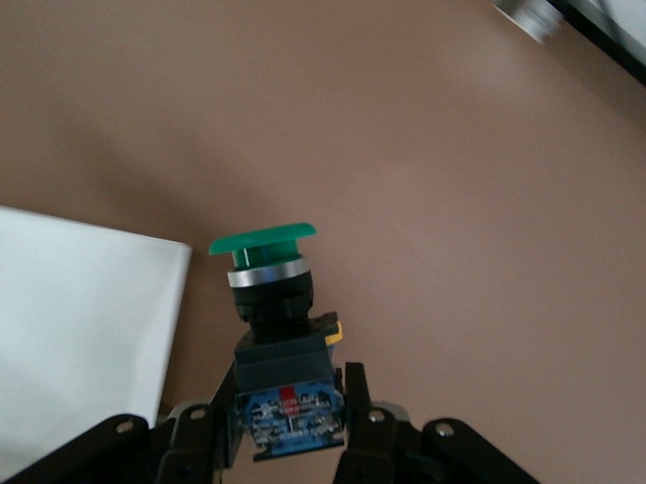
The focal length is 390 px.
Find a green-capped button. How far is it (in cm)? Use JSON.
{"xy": [263, 247], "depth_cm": 14.2}
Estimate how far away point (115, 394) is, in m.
0.362
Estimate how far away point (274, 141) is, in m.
0.429
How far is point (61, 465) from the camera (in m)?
0.095
